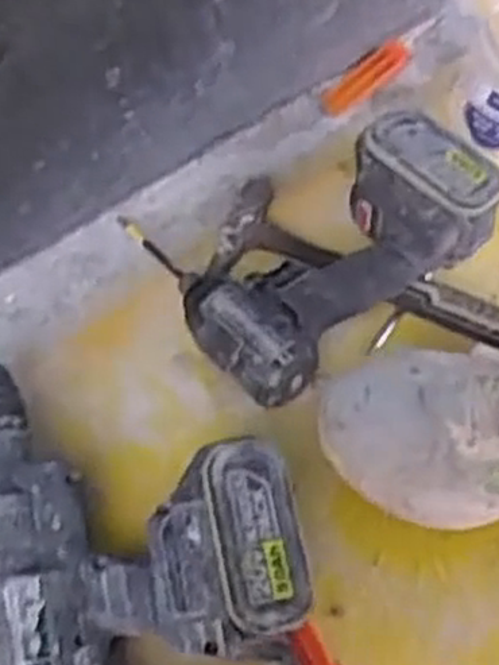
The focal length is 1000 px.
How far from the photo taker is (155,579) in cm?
59.6

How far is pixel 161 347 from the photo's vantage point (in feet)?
2.364

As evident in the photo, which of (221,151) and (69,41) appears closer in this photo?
(69,41)

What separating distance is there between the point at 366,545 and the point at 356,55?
0.398 metres

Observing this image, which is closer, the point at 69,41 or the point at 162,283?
the point at 69,41

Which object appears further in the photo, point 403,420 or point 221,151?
point 221,151

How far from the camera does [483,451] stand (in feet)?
2.076

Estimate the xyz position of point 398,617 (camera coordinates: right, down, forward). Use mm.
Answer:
(95, 182, 668)

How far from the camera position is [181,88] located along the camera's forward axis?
0.699m

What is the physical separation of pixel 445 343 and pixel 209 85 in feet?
0.828

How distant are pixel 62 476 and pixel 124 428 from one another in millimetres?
86

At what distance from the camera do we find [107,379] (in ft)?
2.314

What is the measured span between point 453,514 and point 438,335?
12.9 centimetres

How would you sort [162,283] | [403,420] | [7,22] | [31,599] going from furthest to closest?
1. [162,283]
2. [403,420]
3. [31,599]
4. [7,22]

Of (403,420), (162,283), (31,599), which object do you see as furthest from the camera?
(162,283)

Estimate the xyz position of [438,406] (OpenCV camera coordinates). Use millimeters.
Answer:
(121, 47, 656)

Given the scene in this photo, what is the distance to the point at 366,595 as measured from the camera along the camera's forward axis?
0.669 meters

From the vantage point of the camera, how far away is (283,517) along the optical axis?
1.962 ft

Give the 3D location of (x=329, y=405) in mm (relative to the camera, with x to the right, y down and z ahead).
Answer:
(51, 46, 651)

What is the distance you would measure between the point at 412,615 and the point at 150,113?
380mm

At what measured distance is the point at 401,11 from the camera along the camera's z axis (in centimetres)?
81.5

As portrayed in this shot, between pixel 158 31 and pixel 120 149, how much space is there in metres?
0.104

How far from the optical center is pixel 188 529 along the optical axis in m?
0.601
